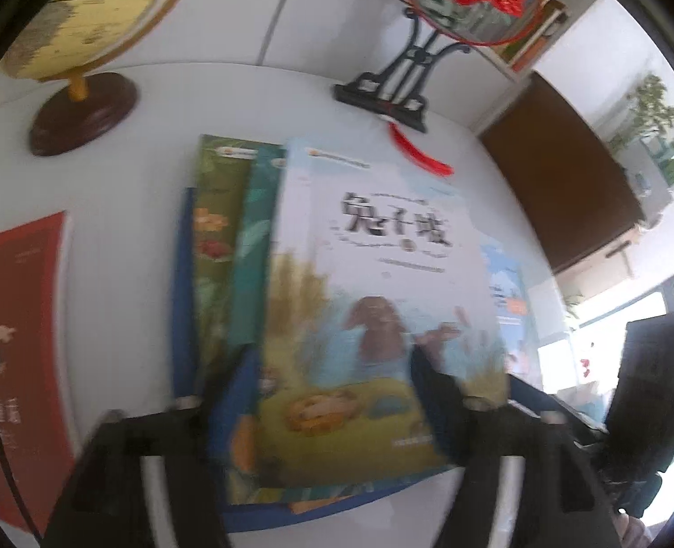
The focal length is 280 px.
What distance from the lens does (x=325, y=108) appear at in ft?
0.966

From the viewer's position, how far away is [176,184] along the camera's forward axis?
0.565 ft

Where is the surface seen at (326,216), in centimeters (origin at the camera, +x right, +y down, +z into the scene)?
(-0.7, -3.6, 16.6)

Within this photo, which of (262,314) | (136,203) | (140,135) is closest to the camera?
(262,314)

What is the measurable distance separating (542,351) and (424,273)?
0.270 meters

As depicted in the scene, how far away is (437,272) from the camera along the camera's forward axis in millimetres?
179

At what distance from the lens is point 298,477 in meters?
0.099

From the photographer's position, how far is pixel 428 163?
12.87 inches

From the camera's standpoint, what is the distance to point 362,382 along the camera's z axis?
0.130 meters

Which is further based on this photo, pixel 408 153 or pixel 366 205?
pixel 408 153

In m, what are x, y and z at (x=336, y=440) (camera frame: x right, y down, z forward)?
(0.000, 0.078, 0.112)

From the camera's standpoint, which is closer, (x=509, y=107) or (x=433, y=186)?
(x=433, y=186)

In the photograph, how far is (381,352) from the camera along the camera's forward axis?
5.54 inches

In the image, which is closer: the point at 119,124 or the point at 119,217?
the point at 119,217

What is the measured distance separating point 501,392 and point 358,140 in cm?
28.6

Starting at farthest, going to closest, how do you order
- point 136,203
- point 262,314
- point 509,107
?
point 509,107 → point 136,203 → point 262,314

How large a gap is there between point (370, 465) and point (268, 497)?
0.052 m

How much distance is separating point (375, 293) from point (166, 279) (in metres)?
0.127

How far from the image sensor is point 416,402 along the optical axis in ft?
0.439

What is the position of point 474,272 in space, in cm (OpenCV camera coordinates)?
(10.6, -0.1, 19.3)

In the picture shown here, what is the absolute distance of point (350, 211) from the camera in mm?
176

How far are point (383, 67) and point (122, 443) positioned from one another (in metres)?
0.500

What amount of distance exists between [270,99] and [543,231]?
0.522 m
